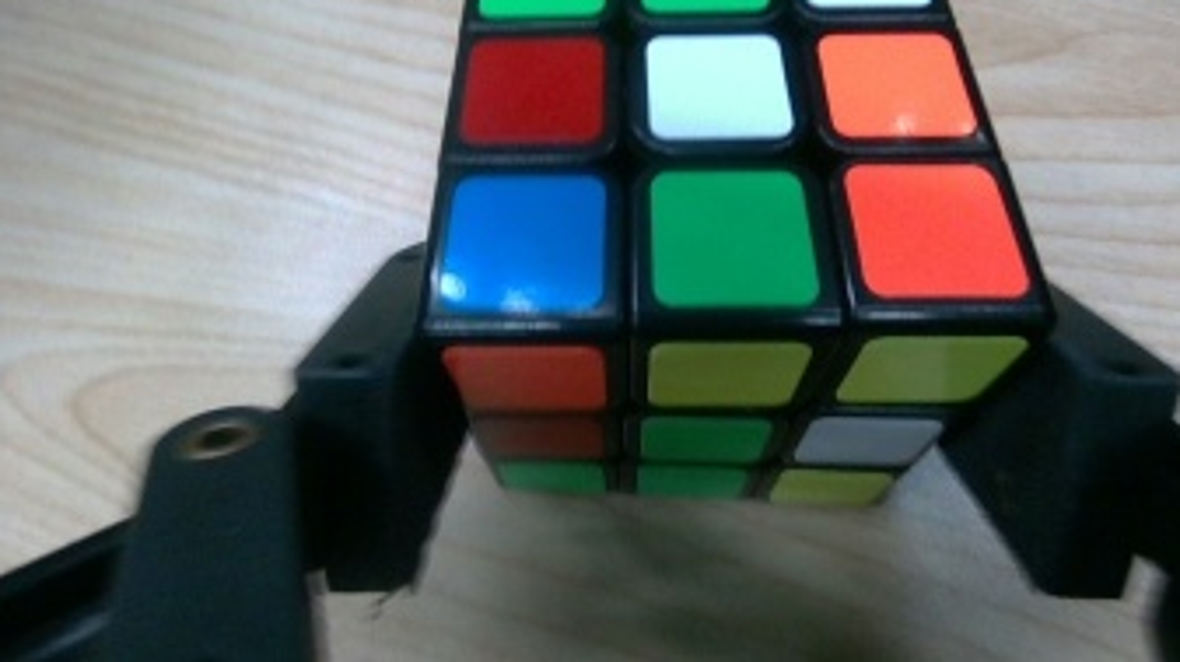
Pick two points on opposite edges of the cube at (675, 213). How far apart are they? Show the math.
Physical span: about 4.9 cm
Endpoints: (432, 213), (1017, 213)
Span in the image = 1017 - 432 = 585 px
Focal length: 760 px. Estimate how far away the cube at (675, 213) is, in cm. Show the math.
Depth = focal length * physical span / span in the image = 760 * 4.9 / 585 = 6.4 cm
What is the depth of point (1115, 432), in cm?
6.3
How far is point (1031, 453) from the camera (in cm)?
7.0
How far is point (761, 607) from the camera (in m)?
0.104
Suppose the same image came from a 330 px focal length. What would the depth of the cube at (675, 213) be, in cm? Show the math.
Depth = focal length * physical span / span in the image = 330 * 4.9 / 585 = 2.8 cm
